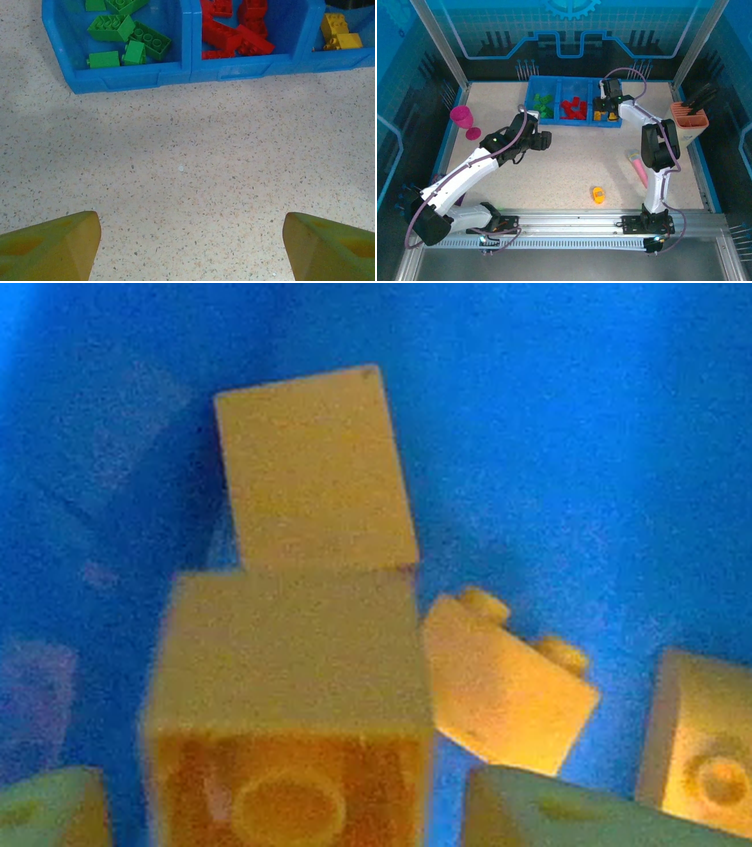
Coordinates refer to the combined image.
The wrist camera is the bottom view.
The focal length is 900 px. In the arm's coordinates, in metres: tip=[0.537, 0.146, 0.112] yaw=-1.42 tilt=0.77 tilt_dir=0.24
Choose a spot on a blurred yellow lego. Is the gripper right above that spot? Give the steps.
Blurred yellow lego: at (287, 738)
Going straight down, the gripper lands at: (285, 813)
Error right in the image ≈ 0.001 m
Error up in the image ≈ 0.008 m
Image right, in the arm's axes = (cos(yaw), sin(yaw)) = (cos(-1.42), sin(-1.42)) = (0.150, -0.989)
Image up, in the arm's axes = (-sin(yaw), cos(yaw)) = (0.989, 0.150)
Move = error right × image right + error up × image up = 0.001 × (0.150, -0.989) + 0.008 × (0.989, 0.150) = (0.008, 0.000) m
Goal = tip + move = (0.537, 0.146) + (0.008, 0.000) = (0.545, 0.146) m
Distance to move = √(0.008² + 0.000²) = 0.008 m
Lined up (within 0.02 m)? 0.008 < 0.02, so yes
